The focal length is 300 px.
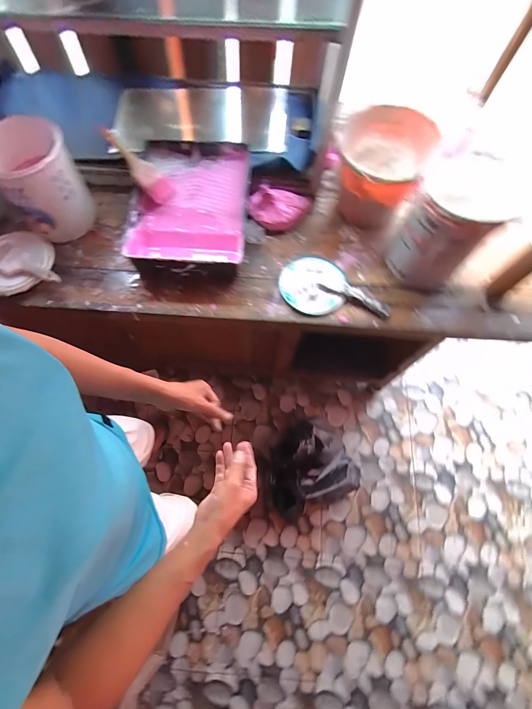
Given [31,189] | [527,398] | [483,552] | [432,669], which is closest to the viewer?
[31,189]

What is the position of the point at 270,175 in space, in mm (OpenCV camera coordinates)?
(-2, -463, 883)

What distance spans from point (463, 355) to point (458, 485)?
0.622 metres

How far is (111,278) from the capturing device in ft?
2.573

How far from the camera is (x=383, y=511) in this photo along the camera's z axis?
124.6cm

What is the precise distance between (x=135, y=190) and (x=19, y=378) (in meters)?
0.738

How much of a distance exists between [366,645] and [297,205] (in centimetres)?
153.7

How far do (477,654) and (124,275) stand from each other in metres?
1.818

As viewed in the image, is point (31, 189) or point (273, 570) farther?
point (273, 570)

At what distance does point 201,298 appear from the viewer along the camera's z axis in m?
0.771

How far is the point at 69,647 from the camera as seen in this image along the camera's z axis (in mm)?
245

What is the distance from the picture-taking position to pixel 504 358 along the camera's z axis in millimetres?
1572

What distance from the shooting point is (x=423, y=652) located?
3.431 ft

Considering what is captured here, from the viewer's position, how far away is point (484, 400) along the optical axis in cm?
150.1

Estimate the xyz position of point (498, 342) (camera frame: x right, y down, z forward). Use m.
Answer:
(1.085, -0.036, 1.572)

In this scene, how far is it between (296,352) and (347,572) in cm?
90.6

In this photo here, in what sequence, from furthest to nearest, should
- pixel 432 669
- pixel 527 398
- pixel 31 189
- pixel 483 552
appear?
pixel 527 398, pixel 483 552, pixel 432 669, pixel 31 189

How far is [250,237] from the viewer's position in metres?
0.856

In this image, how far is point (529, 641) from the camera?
1.115m

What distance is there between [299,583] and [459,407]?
1078mm

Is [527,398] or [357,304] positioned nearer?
[357,304]

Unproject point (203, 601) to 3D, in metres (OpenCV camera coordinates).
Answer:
(-0.252, 0.978, 1.047)

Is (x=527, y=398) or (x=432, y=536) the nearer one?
(x=432, y=536)
